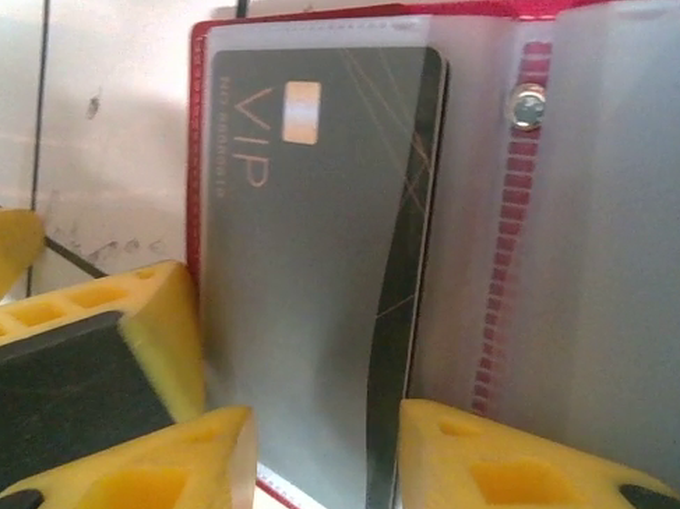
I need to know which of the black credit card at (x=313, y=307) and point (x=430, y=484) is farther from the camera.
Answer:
black credit card at (x=313, y=307)
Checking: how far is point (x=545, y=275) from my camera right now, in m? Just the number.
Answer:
0.085
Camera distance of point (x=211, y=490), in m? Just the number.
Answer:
0.065
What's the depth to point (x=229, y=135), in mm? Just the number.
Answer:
112
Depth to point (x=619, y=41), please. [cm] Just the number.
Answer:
7.6
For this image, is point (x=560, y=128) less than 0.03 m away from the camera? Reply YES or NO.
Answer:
NO
